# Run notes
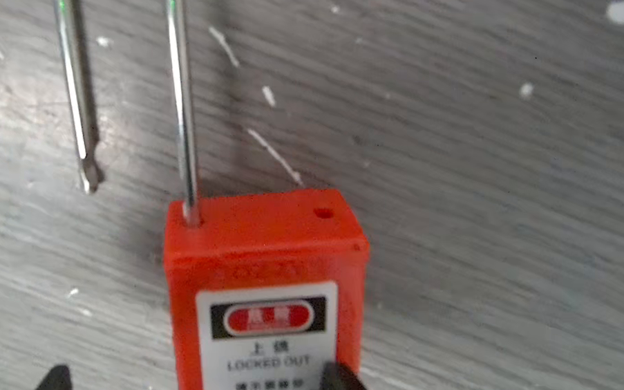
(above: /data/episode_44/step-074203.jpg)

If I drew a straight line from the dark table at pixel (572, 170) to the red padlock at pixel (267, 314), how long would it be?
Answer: Estimated: 72 millimeters.
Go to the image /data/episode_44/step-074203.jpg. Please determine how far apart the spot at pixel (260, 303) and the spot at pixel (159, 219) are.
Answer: Looks like 32 millimeters.
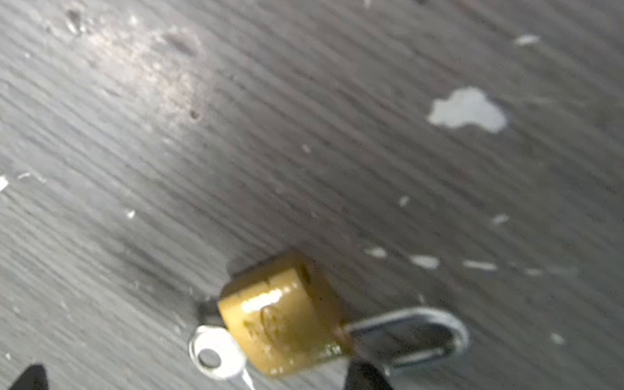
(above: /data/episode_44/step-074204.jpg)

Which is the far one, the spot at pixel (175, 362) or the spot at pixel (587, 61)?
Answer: The spot at pixel (175, 362), I'd say.
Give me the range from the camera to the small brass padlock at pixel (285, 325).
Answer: 97 millimeters or so.
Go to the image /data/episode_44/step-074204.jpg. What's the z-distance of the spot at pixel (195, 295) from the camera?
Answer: It's about 109 millimeters away.
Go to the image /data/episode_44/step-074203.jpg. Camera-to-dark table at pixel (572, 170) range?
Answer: I'd say 115 millimeters.
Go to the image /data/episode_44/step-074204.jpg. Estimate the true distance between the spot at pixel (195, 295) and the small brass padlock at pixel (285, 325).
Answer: The distance is about 24 millimeters.
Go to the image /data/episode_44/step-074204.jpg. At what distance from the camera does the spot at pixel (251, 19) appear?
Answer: 78 millimeters.
